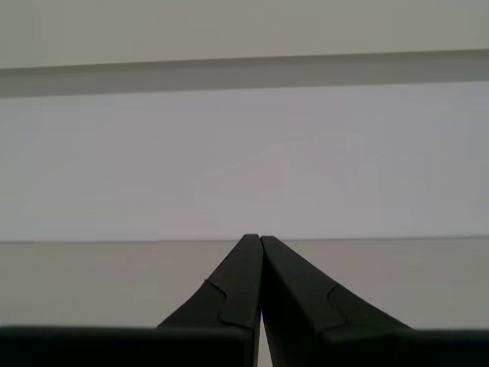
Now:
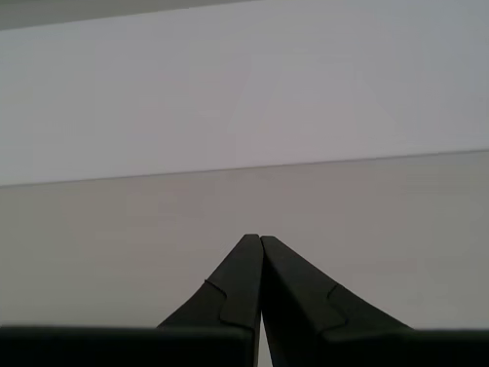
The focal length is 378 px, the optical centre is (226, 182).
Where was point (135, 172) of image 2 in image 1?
[129, 237]
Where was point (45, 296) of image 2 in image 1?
hidden
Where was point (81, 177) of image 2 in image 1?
[74, 239]
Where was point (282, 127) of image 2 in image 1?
[274, 203]
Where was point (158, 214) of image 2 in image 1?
[148, 283]
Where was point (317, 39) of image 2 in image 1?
[310, 126]
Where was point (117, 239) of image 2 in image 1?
[105, 308]
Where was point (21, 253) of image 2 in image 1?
[6, 317]
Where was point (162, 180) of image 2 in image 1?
[154, 247]
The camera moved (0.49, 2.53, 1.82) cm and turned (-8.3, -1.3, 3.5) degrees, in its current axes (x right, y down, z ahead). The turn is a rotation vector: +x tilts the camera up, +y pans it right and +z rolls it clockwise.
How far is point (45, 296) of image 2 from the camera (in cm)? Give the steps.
Same point in image 1: hidden, so can't triangulate
Depth ≈ 43.1 cm
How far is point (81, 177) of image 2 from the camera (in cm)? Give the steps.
Same point in image 1: (74, 239)
Lens distortion: small
Corrected for the turn = (74, 239) rotated by (8.3, 1.3, -3.5) degrees = (88, 192)
Shift in y = 192 − 177 = 15 px
Pixels from centre = 192 − 182 = 10 px
Depth = (focal length × move down − pixels from centre × move ahead) ÷ shift = (378 × 2.53 − 10 × 1.82) ÷ 15 = (956.34 − 18.2) ÷ 15 = 938.14 ÷ 15 = 62.5 cm
